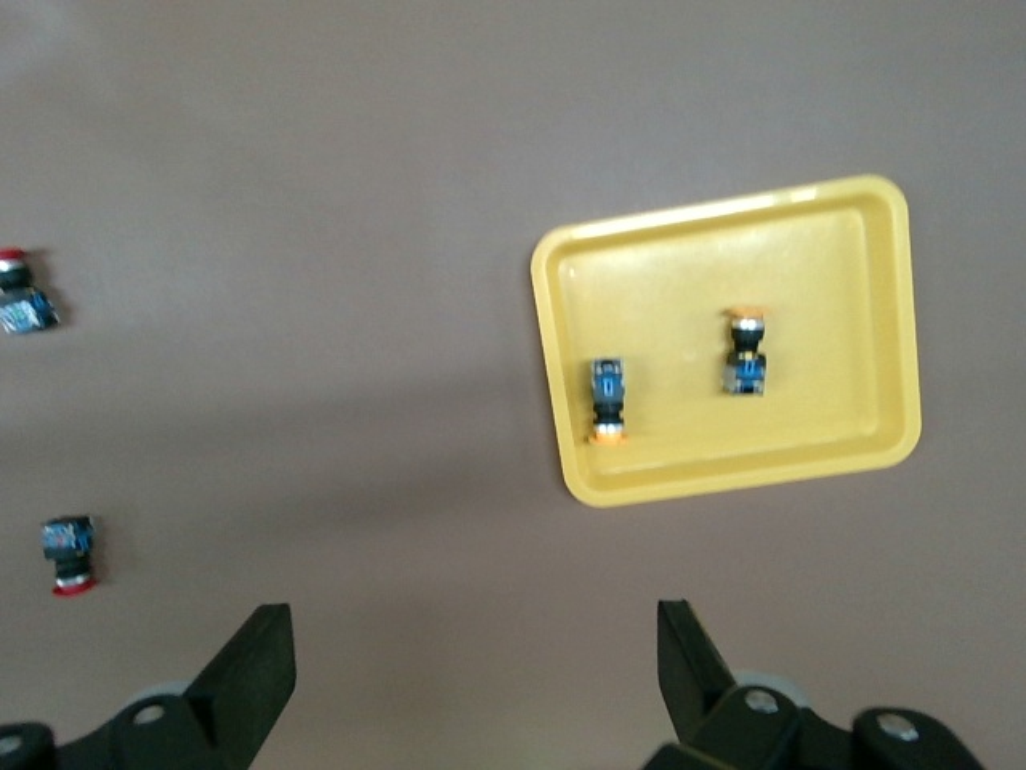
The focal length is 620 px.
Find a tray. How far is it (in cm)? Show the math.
Location: (722, 210)
Edges: (545, 369), (915, 316)
Size in the image = √((915 − 545)² + (369 − 316)²) = 374 px
Actual size ≈ 33.8 cm
Distance = focal length × actual size ÷ size in the image = 620 × 33.8 ÷ 374 = 56.0 cm
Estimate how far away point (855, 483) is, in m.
0.606
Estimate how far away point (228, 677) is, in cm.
11.6
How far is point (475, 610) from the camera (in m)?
0.651
